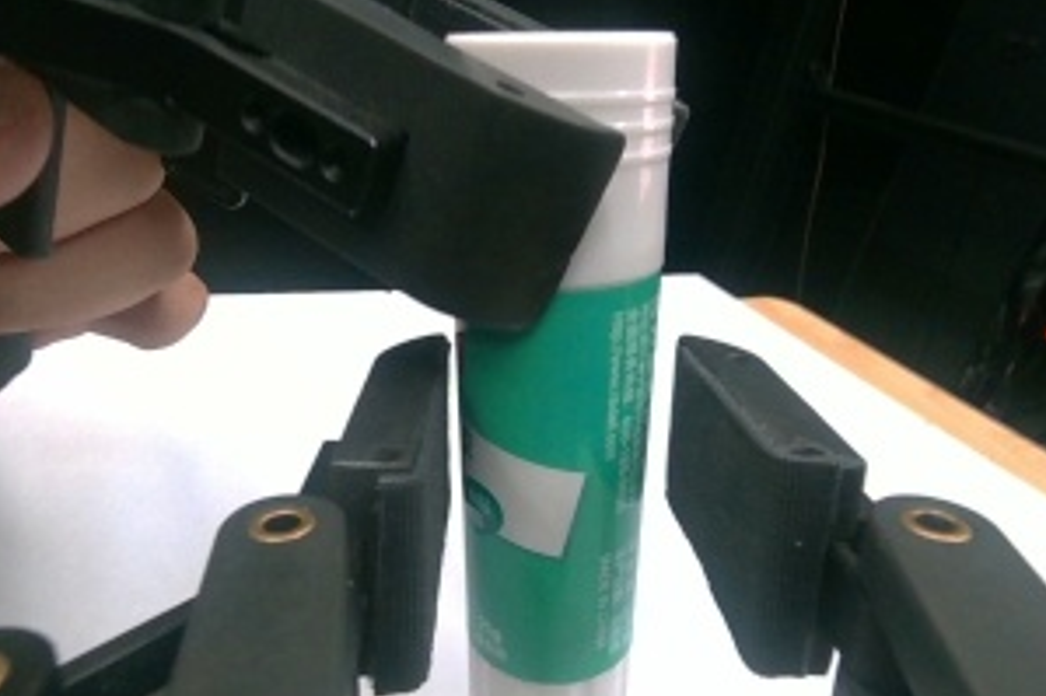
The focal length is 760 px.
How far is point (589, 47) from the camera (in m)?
0.07
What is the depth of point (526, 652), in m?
0.10
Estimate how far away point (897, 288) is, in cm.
138.9
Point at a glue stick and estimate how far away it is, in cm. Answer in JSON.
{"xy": [557, 375], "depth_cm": 8.2}
